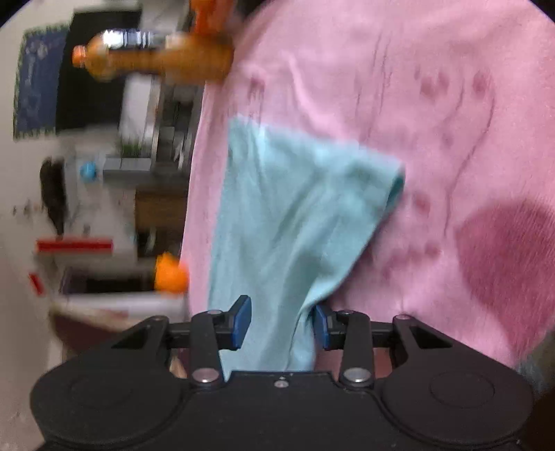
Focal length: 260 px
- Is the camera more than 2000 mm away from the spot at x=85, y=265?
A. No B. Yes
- B
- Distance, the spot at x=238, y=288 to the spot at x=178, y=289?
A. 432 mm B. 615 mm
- A
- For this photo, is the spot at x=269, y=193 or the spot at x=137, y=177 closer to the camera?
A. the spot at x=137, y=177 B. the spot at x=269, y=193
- B
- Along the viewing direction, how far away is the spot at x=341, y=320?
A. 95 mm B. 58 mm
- A
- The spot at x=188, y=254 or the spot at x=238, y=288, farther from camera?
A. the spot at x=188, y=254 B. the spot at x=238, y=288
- A
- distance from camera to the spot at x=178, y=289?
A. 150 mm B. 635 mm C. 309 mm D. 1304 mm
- B
